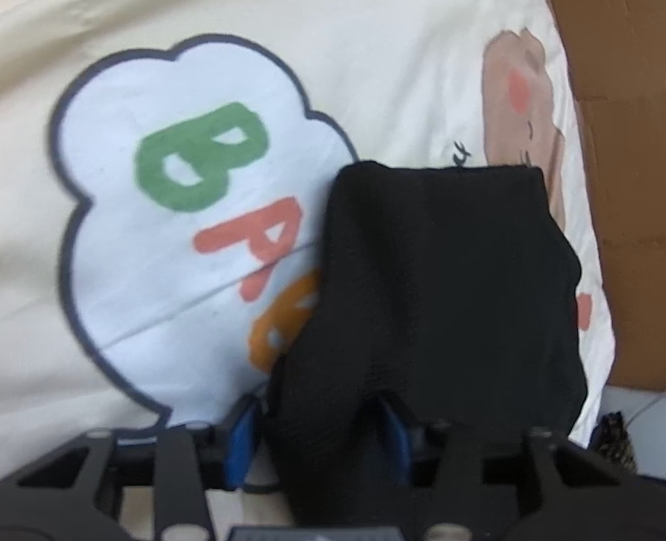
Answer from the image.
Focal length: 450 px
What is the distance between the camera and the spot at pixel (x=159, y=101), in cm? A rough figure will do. 11 centimetres.
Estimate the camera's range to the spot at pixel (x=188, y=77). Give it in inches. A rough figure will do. 5 inches.
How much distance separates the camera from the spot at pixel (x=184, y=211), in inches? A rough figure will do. 5 inches.
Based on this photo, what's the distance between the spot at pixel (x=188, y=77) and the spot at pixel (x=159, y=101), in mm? 13 millimetres.
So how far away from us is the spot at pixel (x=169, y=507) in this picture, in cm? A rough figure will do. 6 centimetres.
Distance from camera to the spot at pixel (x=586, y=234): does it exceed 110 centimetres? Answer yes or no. No.
